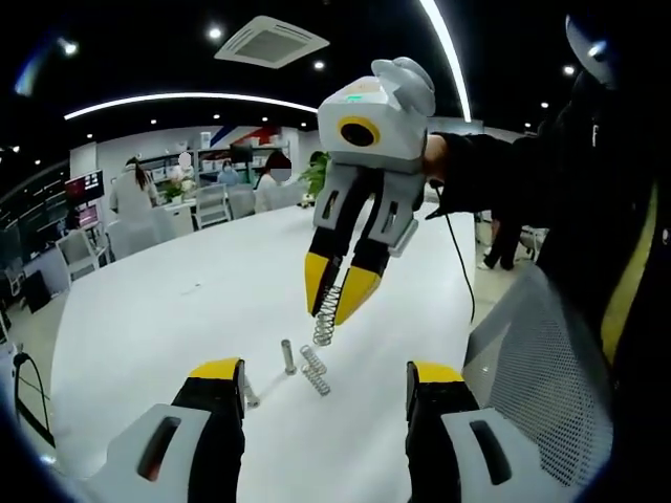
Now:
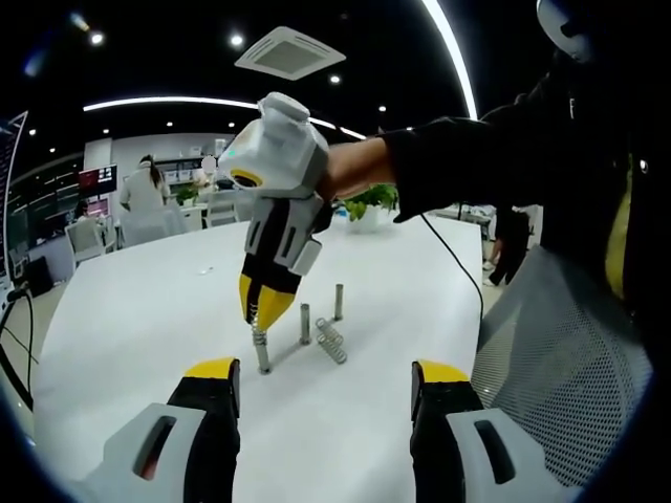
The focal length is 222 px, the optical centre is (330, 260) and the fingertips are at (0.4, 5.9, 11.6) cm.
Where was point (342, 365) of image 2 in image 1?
[327, 395]
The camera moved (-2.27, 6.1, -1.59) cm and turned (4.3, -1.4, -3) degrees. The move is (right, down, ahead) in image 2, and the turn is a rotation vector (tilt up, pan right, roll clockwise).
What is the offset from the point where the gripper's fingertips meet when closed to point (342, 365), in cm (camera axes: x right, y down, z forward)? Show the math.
In image 1: (327, 395)
Lens distortion: too large to triangulate
Depth ≈ 24.6 cm
Right of the camera ≈ 1.4 cm
Down from the camera ≈ 12.6 cm
From the fingertips = (right, down, depth) − fingertips = (1.4, 12.6, 24.6) − (0.4, 5.9, 11.6) = (1.0, 6.7, 13.0) cm
Would closing now pinch that exact spot? no
